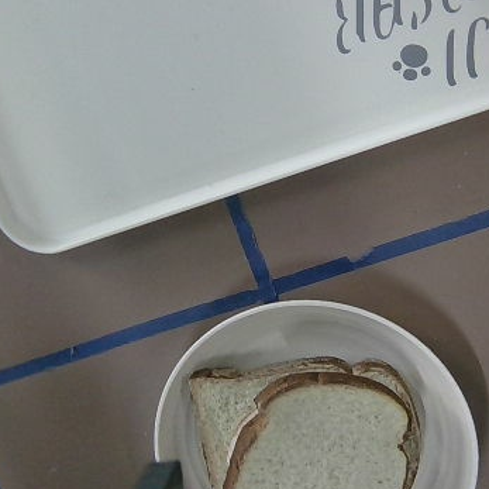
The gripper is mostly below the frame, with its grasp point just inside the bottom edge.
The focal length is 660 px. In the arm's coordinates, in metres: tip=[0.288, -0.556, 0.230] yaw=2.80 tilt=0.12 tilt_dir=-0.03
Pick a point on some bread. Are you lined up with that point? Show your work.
Bread: pixel (319, 462)
Spot straight below the gripper: (396, 272)
Offset right in the picture ≈ -0.045 m
Offset up in the picture ≈ -0.104 m
Picture right, in the arm's axes = (cos(yaw), sin(yaw)) = (cos(2.80), sin(2.80)) = (-0.942, 0.335)
Picture up, in the arm's axes = (-sin(yaw), cos(yaw)) = (-0.335, -0.942)
Move = offset right × picture right + offset up × picture up = -0.045 × (-0.942, 0.335) + (-0.104) × (-0.335, -0.942) = (0.077, 0.083) m
Goal = tip + move = (0.288, -0.556) + (0.077, 0.083) = (0.365, -0.473) m
Length of the move = √(0.077² + 0.083²) = 0.113 m
Lined up (within 0.02 m)? 0.113 ≥ 0.02, so no
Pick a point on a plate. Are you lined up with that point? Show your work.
Plate: pixel (281, 331)
Spot straight below the gripper: (396, 272)
Offset right in the picture ≈ -0.070 m
Offset up in the picture ≈ -0.036 m
Picture right, in the arm's axes = (cos(yaw), sin(yaw)) = (cos(2.80), sin(2.80)) = (-0.942, 0.335)
Picture up, in the arm's axes = (-sin(yaw), cos(yaw)) = (-0.335, -0.942)
Move = offset right × picture right + offset up × picture up = -0.070 × (-0.942, 0.335) + (-0.036) × (-0.335, -0.942) = (0.078, 0.010) m
Goal = tip + move = (0.288, -0.556) + (0.078, 0.010) = (0.366, -0.546) m
Length of the move = √(0.078² + 0.010²) = 0.079 m
Lined up (within 0.02 m)? 0.079 ≥ 0.02, so no
